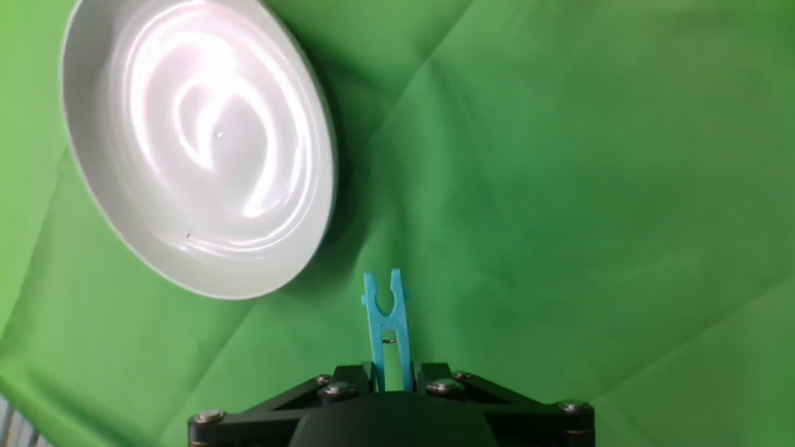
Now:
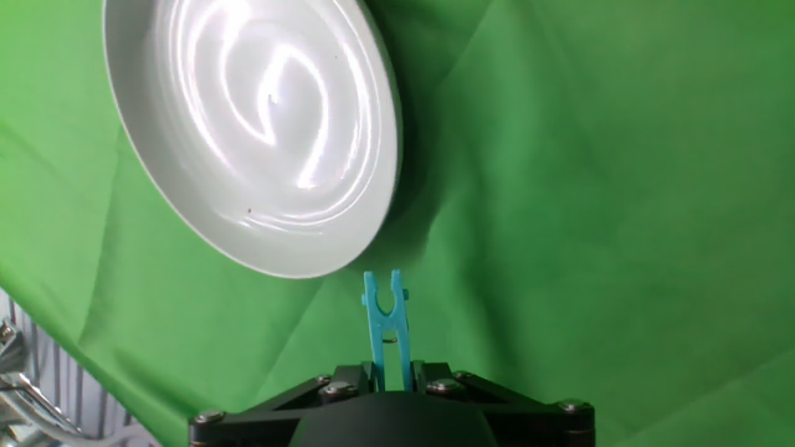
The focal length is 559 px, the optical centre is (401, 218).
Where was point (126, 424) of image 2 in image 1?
[32, 443]
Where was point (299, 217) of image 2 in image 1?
[237, 243]
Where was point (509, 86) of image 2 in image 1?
[429, 141]
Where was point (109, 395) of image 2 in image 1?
[17, 413]
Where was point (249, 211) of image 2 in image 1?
[188, 236]
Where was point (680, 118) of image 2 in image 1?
[559, 177]
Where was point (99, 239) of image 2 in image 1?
[27, 255]
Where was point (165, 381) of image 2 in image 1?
[83, 402]
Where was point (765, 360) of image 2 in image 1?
[624, 376]
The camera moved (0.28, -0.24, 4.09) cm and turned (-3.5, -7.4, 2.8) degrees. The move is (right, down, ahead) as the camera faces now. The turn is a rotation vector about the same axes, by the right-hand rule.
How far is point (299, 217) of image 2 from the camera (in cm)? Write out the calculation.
Match in image 1: (237, 243)
Lens distortion: small
Corrected for the turn = (237, 243) rotated by (3.5, 7.4, -2.8) degrees = (314, 215)
Parallax in x = 314 - 299 = 15 px
Pixels from centre = 314 - 401 = -87 px
Depth = (focal length * move right - pixels from centre * move ahead) / parallax = (559 * 0.28 - (-87) * 4.09) / 15 = (156.52 - (-355.83)) / 15 = 512.35 / 15 = 34.2 cm
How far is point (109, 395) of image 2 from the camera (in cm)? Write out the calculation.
Match in image 1: (17, 413)
Lens distortion: small
Corrected for the turn = (17, 413) rotated by (3.5, 7.4, -2.8) degrees = (129, 378)
Parallax in x = 129 - 109 = 20 px
Pixels from centre = 129 - 401 = -272 px
Depth = (focal length * move right - pixels from centre * move ahead) / parallax = (559 * 0.28 - (-272) * 4.09) / 20 = (156.52 - (-1112.48)) / 20 = 1269 / 20 = 63.5 cm
